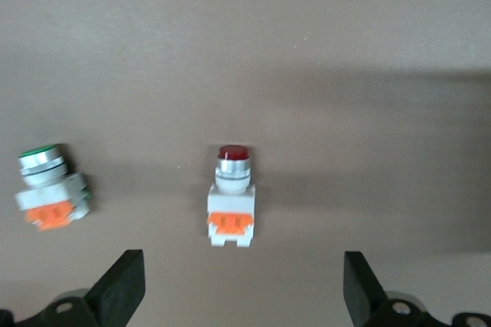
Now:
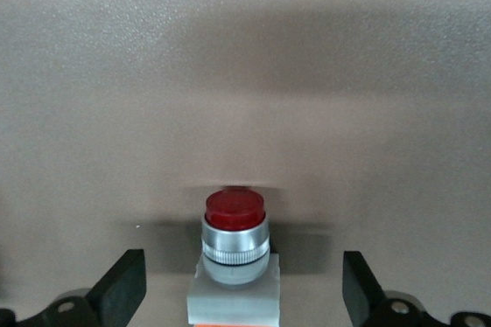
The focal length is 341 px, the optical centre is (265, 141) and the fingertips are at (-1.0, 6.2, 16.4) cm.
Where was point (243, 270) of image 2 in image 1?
[236, 182]
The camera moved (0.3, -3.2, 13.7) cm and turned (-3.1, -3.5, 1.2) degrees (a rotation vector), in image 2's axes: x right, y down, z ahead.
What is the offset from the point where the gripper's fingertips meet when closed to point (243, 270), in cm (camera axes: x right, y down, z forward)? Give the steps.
In image 1: (236, 182)
Lens distortion: small
Without the rotation = (236, 182) rotated by (3.1, 3.5, -1.2) degrees = (258, 164)
Disparity in y = 164 - 270 = -106 px
Pixels from centre = 164 - 141 = 23 px
Depth = (focal length * move down - pixels from centre * move ahead) / disparity = (341 * (-3.2) - 23 * 13.7) / (-106) = (-1091.2 - 315.1) / (-106) = -1406.3 / (-106) = 13.3 cm
Right of the camera = (x - centre x) * depth / focal length = (243 - 265) * 13.3 / 341 = -0.9 cm
Down from the camera = (y - centre y) * depth / focal length = (270 - 141) * 13.3 / 341 = 5.0 cm
From the fingertips = (right, down, depth) - fingertips = (-0.9, 5.0, 13.3) - (-1.0, 6.2, 16.4) = (0.1, -1.2, -3.1) cm
If I closed now, would that point be between the fingertips? maybe
